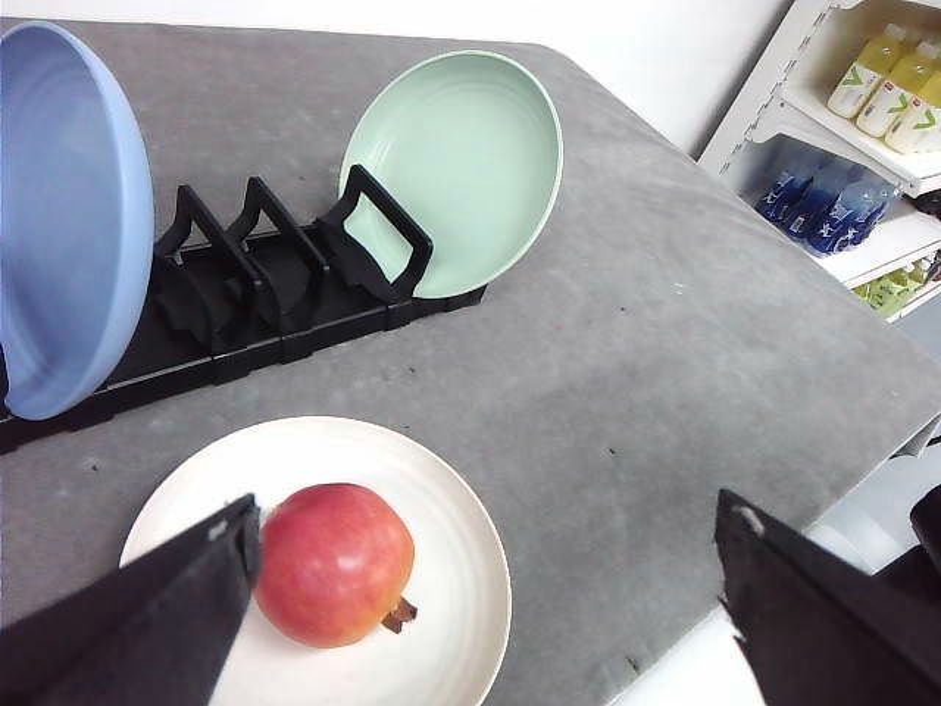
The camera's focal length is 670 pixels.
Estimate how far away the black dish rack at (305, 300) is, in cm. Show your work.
True size ≈ 13.2 cm
Edge pixels: (184, 186), (244, 375)
Apparent size = √((244 − 184)² + (375 − 186)²) = 198 px
Depth = focal length × true size ÷ apparent size = 670 × 13.2 ÷ 198 = 44.7 cm
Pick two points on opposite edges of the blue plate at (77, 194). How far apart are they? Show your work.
True size ≈ 17.2 cm
Edge pixels: (77, 40), (77, 402)
Apparent size = 402 − 40 = 362 px
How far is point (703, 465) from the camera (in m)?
0.551
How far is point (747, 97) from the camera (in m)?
1.554
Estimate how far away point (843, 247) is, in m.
1.761
